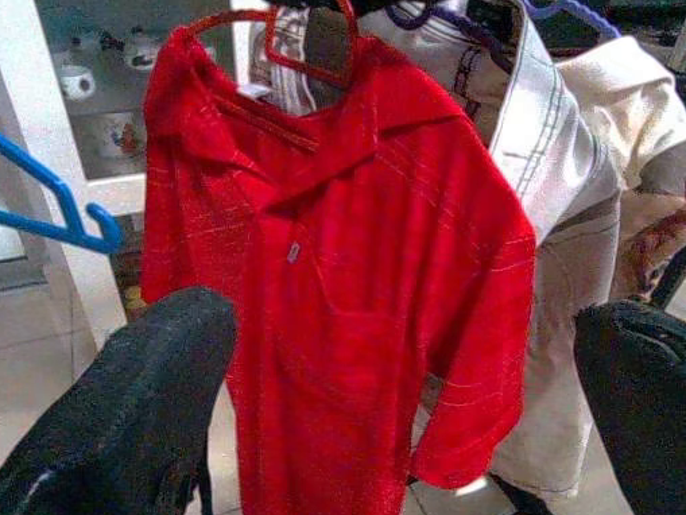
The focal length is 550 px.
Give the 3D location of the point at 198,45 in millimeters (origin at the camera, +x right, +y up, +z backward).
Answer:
(-113, 167, -438)

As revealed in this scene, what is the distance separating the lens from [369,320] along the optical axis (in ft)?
1.256

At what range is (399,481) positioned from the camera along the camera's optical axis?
444 mm

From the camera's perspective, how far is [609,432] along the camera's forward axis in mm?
89

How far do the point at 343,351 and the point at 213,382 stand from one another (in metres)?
0.311

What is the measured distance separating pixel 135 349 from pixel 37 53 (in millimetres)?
779

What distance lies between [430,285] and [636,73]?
0.778ft

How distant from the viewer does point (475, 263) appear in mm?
331

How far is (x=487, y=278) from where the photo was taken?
32.6cm

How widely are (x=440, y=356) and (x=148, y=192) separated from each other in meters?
0.322

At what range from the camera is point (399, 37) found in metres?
0.387

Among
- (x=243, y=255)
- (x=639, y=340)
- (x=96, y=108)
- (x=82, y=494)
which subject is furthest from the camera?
(x=96, y=108)

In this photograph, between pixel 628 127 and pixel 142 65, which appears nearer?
pixel 628 127

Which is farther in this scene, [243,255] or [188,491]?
[243,255]

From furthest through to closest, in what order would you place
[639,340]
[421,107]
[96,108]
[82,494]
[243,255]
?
[96,108], [243,255], [421,107], [639,340], [82,494]

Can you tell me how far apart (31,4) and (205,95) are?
40.5cm

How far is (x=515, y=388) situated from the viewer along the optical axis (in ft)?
1.234

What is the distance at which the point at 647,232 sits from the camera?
0.428m

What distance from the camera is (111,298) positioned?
93.0cm

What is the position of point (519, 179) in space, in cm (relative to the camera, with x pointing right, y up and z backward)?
(11.0, 4.8, -33.8)

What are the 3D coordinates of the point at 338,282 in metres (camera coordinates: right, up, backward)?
(-0.003, -0.018, -0.386)

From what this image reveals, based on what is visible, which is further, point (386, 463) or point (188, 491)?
point (386, 463)

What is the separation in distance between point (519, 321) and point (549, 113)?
130 millimetres
